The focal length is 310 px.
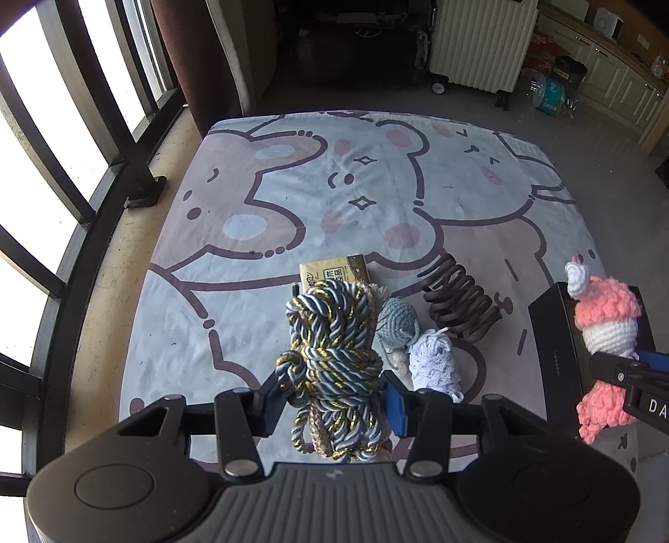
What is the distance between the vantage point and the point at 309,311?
0.424 feet

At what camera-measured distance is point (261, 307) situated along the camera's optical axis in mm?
355

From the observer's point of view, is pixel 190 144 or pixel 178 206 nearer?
pixel 178 206

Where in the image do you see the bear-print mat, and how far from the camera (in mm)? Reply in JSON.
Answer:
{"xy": [292, 175], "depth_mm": 452}

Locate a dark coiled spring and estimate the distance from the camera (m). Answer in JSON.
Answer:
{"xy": [460, 300], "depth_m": 0.312}

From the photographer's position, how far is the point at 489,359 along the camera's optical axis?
32.4cm

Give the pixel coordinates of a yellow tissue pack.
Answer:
(334, 271)

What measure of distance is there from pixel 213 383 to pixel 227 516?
298mm

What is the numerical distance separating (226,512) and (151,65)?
32.45 inches

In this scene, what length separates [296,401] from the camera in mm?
124

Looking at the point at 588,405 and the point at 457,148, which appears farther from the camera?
the point at 457,148

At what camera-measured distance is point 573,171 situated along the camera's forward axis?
0.773 m

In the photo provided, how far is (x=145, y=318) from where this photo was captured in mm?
356

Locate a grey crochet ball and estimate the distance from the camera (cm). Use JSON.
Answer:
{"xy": [397, 321], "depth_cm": 29.3}

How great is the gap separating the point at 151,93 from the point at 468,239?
0.673 meters

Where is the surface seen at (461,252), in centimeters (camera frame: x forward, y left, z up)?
(38.8, -17.1, 6.6)

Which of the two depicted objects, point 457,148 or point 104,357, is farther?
point 457,148

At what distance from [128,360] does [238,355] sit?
157mm

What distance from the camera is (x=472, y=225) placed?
0.409 metres

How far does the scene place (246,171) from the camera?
46.1cm

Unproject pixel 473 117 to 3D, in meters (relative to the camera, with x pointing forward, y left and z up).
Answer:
(0.863, -0.485, 0.639)
